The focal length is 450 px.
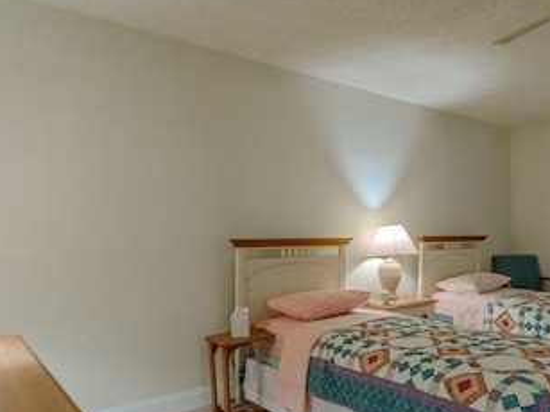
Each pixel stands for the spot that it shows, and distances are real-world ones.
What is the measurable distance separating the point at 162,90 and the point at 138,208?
786 millimetres

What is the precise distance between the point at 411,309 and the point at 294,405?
4.94ft

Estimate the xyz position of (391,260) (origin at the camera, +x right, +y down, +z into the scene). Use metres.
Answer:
(1.05, 0.49, 3.84)

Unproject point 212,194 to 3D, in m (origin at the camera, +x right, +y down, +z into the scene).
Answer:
(-0.41, -0.07, 3.27)

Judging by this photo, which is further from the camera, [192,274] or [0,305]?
[192,274]

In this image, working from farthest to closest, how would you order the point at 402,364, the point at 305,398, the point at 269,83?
the point at 269,83 > the point at 305,398 > the point at 402,364

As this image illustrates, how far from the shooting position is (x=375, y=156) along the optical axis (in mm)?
4131

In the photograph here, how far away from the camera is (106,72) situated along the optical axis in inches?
117

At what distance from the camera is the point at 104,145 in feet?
9.61

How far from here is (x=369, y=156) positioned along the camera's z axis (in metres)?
4.09

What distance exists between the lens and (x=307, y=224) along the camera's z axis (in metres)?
3.66

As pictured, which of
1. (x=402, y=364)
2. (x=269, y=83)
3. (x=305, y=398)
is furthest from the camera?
(x=269, y=83)

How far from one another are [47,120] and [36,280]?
2.93ft

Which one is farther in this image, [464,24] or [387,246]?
[387,246]

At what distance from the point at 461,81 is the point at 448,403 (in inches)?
114

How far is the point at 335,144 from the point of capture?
3.87 metres

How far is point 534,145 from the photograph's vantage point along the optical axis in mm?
5123

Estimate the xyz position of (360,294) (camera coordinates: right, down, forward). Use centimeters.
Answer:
(66, 67, 326)

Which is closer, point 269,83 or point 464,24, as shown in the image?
point 464,24

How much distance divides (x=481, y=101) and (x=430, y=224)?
1.32 meters

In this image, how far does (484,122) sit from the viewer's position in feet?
16.9

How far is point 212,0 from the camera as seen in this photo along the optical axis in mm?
2671

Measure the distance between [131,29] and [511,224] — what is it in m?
4.68
